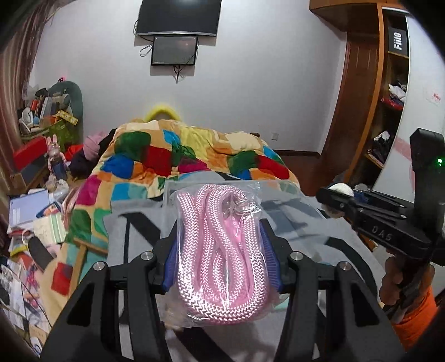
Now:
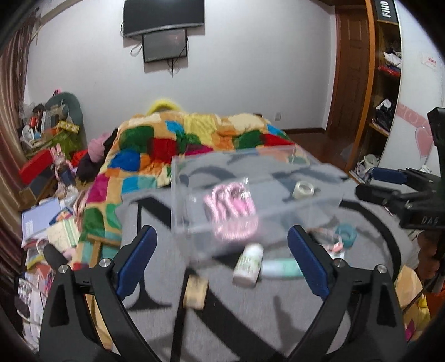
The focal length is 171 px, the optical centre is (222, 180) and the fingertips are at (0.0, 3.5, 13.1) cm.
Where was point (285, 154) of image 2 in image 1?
[277, 179]
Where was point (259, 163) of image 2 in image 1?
[250, 187]
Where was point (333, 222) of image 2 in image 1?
[316, 259]
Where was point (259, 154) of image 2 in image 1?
[252, 177]
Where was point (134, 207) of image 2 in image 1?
[123, 221]
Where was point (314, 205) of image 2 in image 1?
[299, 240]
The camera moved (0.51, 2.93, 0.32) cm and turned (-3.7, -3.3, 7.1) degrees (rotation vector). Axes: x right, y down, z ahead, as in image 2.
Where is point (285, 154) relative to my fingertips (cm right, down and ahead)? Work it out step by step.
In image 1: (277, 179)
Lens distortion: too large to triangulate
Estimated depth ≈ 33.8 cm
Right of the camera ≈ 13.1 cm
Down from the camera ≈ -5.5 cm
From the fingertips = (right, down, depth) - fingertips = (13.1, -5.5, 33.8) - (0.0, 3.5, 13.1) = (13.1, -9.0, 20.7) cm
Between the fingers? no
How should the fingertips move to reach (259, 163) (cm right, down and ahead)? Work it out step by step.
In image 1: (250, 187)
Lens distortion: small
Corrected for the turn = (250, 187) rotated by (3.7, 3.3, -7.1) degrees = (260, 172)
Disparity in y = 172 - 163 = 9 px, too small to triangulate
Estimated depth ≈ 33.7 cm
Right of the camera = (x - centre x) * depth / focal length = (259 - 222) * 33.7 / 171 = 7.3 cm
Down from the camera = (y - centre y) * depth / focal length = (163 - 180) * 33.7 / 171 = -3.4 cm
From the fingertips = (right, down, depth) - fingertips = (7.3, -3.4, 33.7) - (0.0, 3.5, 13.1) = (7.3, -6.9, 20.6) cm
Between the fingers? no
